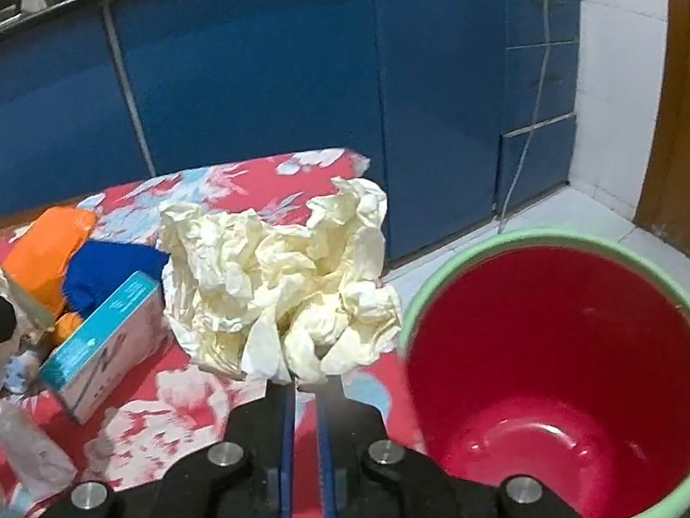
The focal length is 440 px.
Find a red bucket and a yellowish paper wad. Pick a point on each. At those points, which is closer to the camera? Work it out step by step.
Red bucket: pixel (558, 352), depth ≈ 37.5 cm
Yellowish paper wad: pixel (284, 280), depth ≈ 10.1 cm
Compare the depths: 10.1 < 37.5
Closer to the camera: yellowish paper wad
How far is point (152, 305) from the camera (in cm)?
25.4
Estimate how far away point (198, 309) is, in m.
0.103
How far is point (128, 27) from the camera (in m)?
0.575
